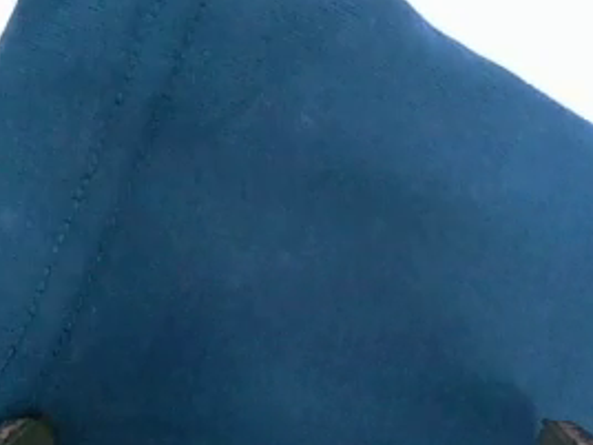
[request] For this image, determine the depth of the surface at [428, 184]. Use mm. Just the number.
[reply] 139
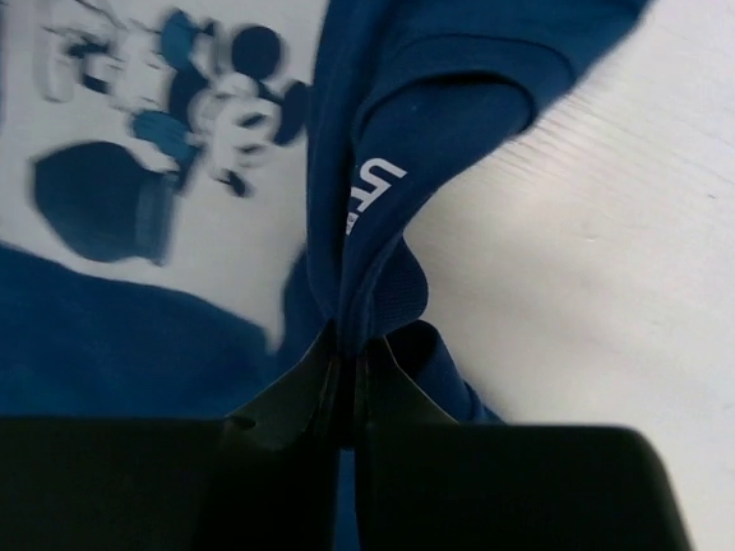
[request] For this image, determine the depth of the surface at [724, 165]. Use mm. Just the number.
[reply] 224
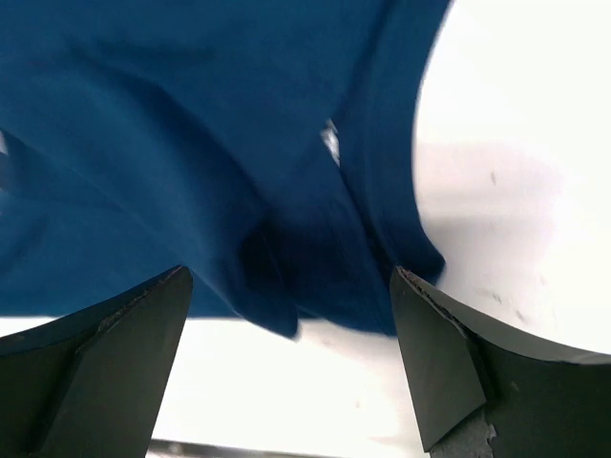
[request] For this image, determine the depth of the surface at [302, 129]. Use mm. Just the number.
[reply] 191
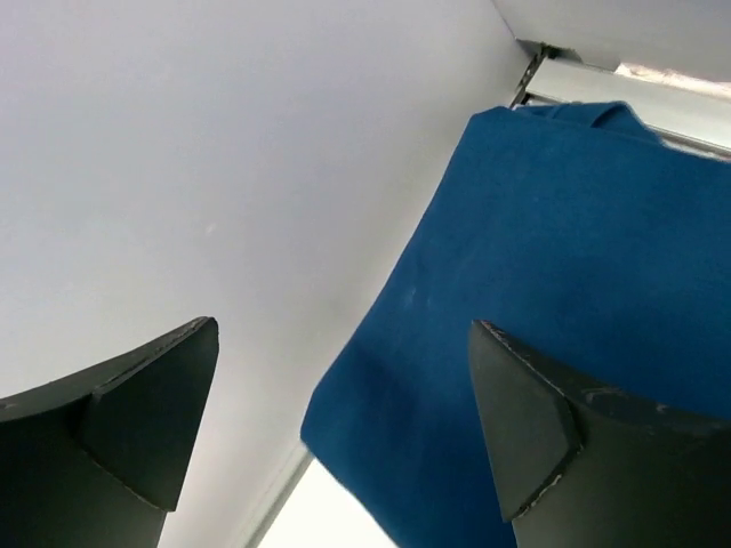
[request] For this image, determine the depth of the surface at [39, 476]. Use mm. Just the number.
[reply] 68
